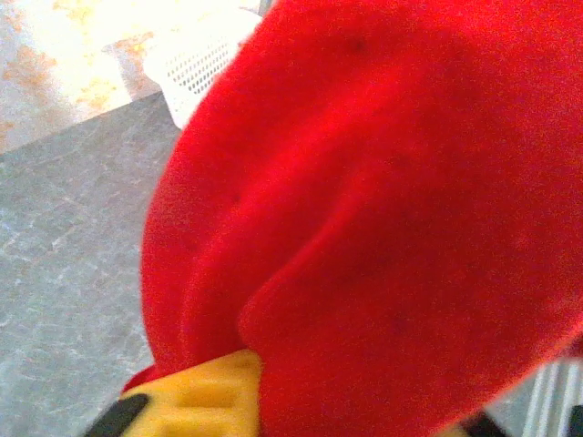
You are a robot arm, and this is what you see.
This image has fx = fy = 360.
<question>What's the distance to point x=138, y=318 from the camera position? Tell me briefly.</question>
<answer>By my estimate, point x=138, y=318 is 38.2 cm from the camera.</answer>
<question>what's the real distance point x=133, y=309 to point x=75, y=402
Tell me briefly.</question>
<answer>Point x=133, y=309 and point x=75, y=402 are 9.8 cm apart.</answer>
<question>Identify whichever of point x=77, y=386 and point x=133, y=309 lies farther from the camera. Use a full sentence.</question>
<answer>Checking point x=77, y=386 against point x=133, y=309, the farther from the camera turns out to be point x=133, y=309.</answer>
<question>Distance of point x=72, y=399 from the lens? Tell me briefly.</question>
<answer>The range from the camera to point x=72, y=399 is 32.6 cm.</answer>
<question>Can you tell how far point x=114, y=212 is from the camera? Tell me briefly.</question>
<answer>Point x=114, y=212 is at a depth of 44.5 cm.</answer>
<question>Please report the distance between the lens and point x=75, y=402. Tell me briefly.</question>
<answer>By my estimate, point x=75, y=402 is 32.5 cm from the camera.</answer>
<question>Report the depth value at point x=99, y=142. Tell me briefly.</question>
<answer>Point x=99, y=142 appears at a camera distance of 50.0 cm.</answer>
